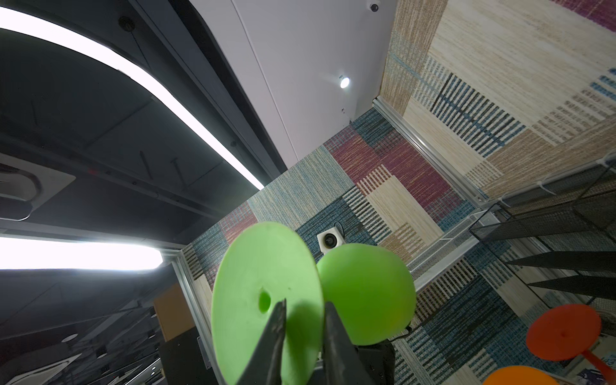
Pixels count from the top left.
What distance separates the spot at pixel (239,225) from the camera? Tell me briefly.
In this image, the depth of the spot at pixel (239,225) is roughly 875 millimeters.
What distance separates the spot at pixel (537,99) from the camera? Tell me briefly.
In this image, the depth of the spot at pixel (537,99) is roughly 457 millimeters.
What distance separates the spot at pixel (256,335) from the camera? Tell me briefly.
In this image, the depth of the spot at pixel (256,335) is roughly 107 millimeters.
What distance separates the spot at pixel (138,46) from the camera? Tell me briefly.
In this image, the depth of the spot at pixel (138,46) is roughly 1809 millimeters.
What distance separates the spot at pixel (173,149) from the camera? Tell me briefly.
In this image, the depth of the spot at pixel (173,149) is roughly 2826 millimeters.
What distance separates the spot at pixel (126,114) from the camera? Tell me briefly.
In this image, the depth of the spot at pixel (126,114) is roughly 2204 millimeters.
